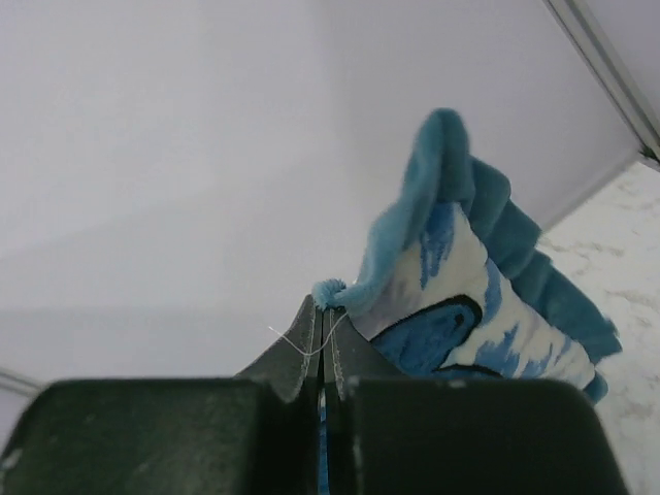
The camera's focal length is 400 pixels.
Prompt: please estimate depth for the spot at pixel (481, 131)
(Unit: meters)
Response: 0.650 meters

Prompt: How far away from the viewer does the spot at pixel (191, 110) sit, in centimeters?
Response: 59.7 centimeters

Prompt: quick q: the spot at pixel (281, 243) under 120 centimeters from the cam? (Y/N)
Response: Y

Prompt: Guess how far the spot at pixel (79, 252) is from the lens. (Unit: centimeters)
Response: 70.9 centimeters

